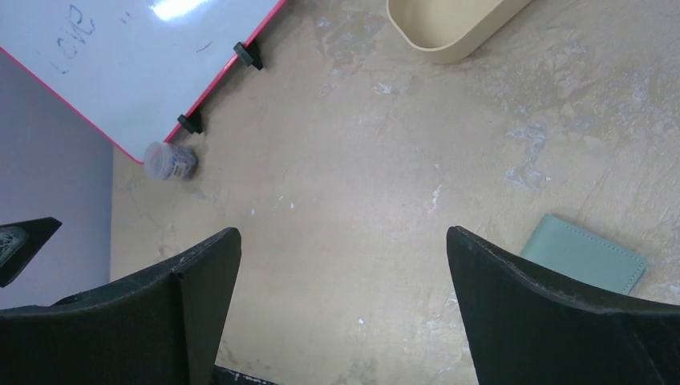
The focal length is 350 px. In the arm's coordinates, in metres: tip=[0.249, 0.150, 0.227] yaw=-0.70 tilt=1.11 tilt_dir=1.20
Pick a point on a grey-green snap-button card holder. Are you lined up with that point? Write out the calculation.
Grey-green snap-button card holder: at (570, 250)
Going straight down, the gripper lands at: (468, 235)
Offset right in the picture ≈ 0.083 m
Offset up in the picture ≈ -0.013 m
Picture right, in the arm's axes = (cos(yaw), sin(yaw)) = (cos(-0.70), sin(-0.70)) = (0.765, -0.644)
Picture up, in the arm's axes = (-sin(yaw), cos(yaw)) = (0.644, 0.765)
Move = offset right × picture right + offset up × picture up = 0.083 × (0.765, -0.644) + (-0.013) × (0.644, 0.765) = (0.055, -0.063) m
New position = tip + move = (0.249, 0.150) + (0.055, -0.063) = (0.304, 0.087) m
Length of the move = √(0.055² + (-0.063)²) = 0.084 m
Lined up (within 0.02 m)? 0.084 ≥ 0.02, so no
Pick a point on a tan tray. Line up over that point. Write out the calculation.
Tan tray: at (445, 27)
Going straight down, the gripper lands at: (468, 235)
Offset right in the picture ≈ -0.010 m
Offset up in the picture ≈ 0.210 m
Picture right, in the arm's axes = (cos(yaw), sin(yaw)) = (cos(-0.70), sin(-0.70)) = (0.765, -0.644)
Picture up, in the arm's axes = (-sin(yaw), cos(yaw)) = (0.644, 0.765)
Move = offset right × picture right + offset up × picture up = -0.010 × (0.765, -0.644) + 0.210 × (0.644, 0.765) = (0.128, 0.167) m
New position = tip + move = (0.249, 0.150) + (0.128, 0.167) = (0.377, 0.317) m
Length of the move = √(0.128² + 0.167²) = 0.210 m
Lined up before the move (within 0.02 m)? 0.210 ≥ 0.02, so no
